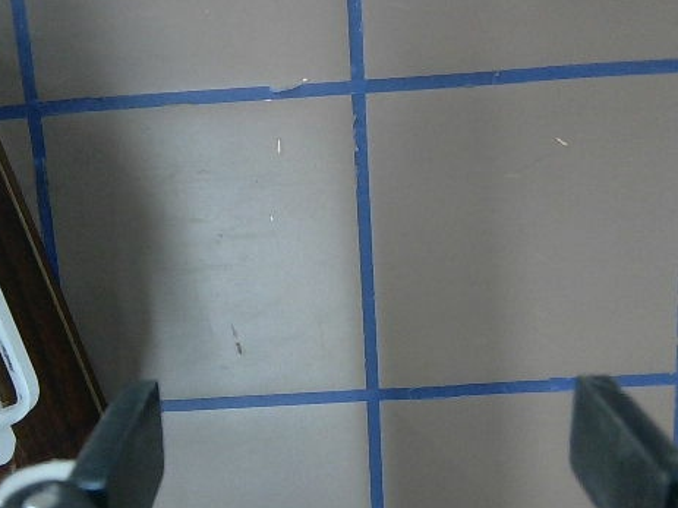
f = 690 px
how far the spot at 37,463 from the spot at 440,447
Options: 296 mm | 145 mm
296 mm
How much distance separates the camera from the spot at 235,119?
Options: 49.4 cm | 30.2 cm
49.4 cm
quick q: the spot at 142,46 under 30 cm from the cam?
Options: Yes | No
No
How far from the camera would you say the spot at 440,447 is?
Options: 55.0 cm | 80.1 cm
55.0 cm
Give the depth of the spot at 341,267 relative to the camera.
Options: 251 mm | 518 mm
518 mm
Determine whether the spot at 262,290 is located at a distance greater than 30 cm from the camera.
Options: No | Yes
Yes
